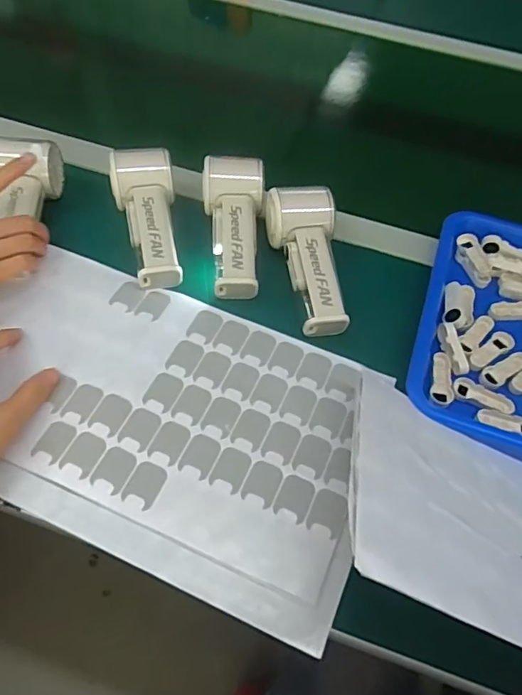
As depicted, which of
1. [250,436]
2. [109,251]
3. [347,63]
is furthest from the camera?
[347,63]

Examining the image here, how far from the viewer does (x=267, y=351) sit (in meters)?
0.456

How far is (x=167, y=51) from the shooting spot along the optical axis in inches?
41.62

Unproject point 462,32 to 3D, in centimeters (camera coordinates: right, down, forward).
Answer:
(37.4, -58.6, 96.1)

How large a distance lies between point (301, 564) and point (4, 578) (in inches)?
34.66

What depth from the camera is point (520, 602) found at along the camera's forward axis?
11.09 inches

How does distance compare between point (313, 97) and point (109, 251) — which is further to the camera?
point (313, 97)

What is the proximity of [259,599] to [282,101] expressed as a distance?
1034 millimetres

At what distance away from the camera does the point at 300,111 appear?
111.3 cm

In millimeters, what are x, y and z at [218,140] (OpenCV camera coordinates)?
(-96, -473, 1180)

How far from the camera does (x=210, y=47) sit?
1052mm

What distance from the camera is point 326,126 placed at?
1099mm

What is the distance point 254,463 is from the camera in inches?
15.79

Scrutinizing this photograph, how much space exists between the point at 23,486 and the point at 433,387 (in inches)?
13.26

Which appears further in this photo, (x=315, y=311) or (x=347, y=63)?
(x=347, y=63)

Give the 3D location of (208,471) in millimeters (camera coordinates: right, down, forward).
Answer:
(-41, 95, 396)

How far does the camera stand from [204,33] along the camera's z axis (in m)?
1.039

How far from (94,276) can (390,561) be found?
1.188 feet

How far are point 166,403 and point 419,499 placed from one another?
8.30 inches

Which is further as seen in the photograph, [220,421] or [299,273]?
[299,273]

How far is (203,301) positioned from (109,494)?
0.619 feet

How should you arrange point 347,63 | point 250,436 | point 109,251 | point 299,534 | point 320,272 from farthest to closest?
point 347,63 > point 109,251 > point 320,272 > point 250,436 > point 299,534

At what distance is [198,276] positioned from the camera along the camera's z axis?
49.9cm
